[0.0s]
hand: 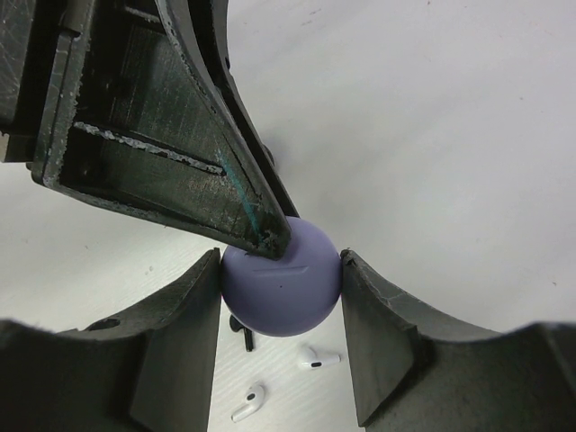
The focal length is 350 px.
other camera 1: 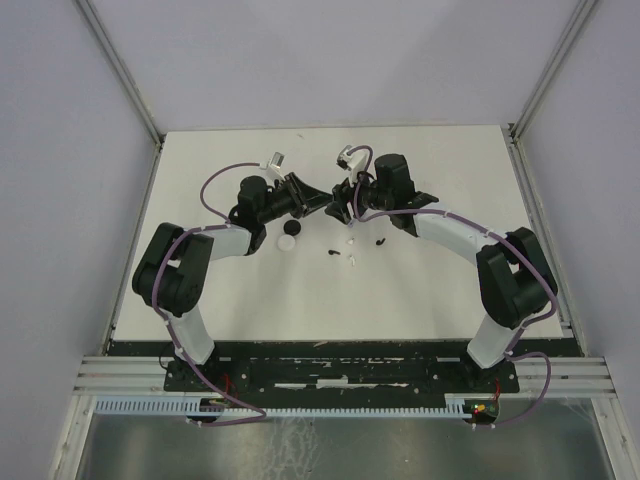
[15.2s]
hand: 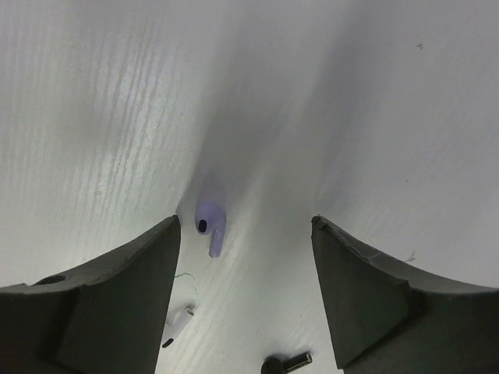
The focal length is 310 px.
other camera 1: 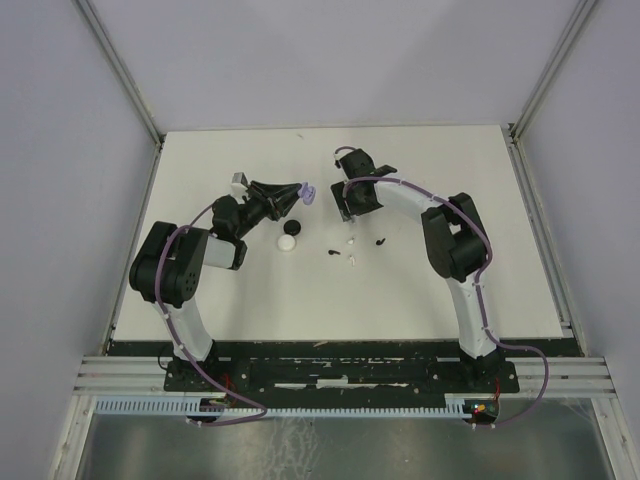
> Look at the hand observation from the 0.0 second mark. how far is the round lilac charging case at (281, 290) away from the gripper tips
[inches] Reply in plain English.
0.9 inches, roughly.
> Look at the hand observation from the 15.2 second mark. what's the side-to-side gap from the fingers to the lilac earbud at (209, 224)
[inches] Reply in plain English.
My estimate is 0.7 inches to the left.
